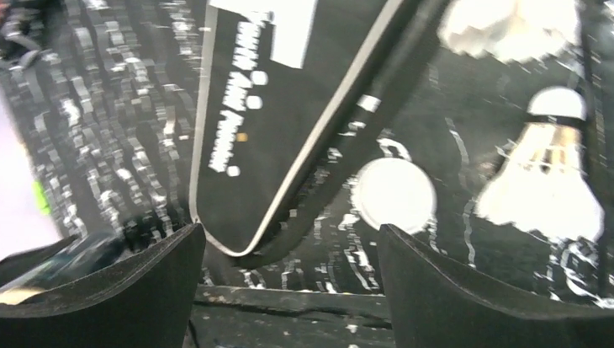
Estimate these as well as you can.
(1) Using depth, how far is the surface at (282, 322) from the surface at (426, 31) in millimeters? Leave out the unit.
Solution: 346
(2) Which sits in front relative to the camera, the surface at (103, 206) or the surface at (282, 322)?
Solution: surface at (282, 322)
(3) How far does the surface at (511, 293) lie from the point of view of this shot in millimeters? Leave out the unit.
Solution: 81
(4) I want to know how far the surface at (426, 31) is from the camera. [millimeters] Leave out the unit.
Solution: 257
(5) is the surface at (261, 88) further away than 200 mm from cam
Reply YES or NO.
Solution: YES.
